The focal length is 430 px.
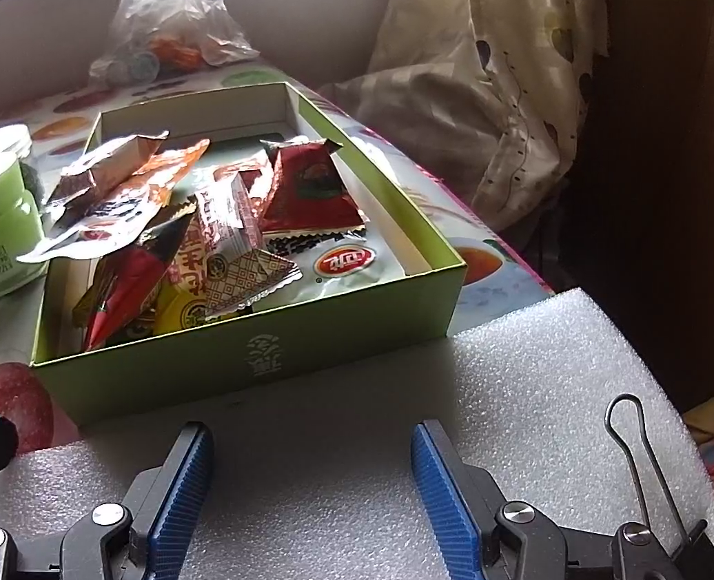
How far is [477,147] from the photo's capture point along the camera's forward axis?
58.2 centimetres

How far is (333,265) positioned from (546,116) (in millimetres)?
533

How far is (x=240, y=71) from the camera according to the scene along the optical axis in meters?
0.47

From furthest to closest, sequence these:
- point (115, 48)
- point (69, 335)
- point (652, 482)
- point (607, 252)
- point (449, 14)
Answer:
point (607, 252), point (449, 14), point (115, 48), point (69, 335), point (652, 482)

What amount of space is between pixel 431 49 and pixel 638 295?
591 mm

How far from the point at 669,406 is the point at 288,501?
0.15 m

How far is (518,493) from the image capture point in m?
0.11

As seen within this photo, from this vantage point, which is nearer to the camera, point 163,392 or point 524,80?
point 163,392

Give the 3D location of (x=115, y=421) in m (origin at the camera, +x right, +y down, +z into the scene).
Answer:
(-0.081, 0.044, 0.122)

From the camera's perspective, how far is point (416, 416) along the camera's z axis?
13.3 cm

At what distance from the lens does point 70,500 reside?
0.10m

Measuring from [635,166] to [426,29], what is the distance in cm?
44.5

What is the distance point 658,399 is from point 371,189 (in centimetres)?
16.3

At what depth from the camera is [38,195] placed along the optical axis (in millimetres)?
215

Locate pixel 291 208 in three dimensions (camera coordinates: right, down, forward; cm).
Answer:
(-2.5, -3.2, 16.2)

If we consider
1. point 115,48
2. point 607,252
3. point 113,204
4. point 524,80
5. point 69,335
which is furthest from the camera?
point 607,252

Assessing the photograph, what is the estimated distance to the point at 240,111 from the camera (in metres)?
0.30

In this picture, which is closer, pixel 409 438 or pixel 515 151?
pixel 409 438

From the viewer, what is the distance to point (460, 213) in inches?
9.33

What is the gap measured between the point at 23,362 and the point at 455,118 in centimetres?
60.9

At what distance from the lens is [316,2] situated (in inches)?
24.16

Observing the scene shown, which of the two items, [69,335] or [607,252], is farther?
[607,252]

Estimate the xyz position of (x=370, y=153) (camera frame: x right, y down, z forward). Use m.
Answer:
(0.011, -0.096, 0.287)
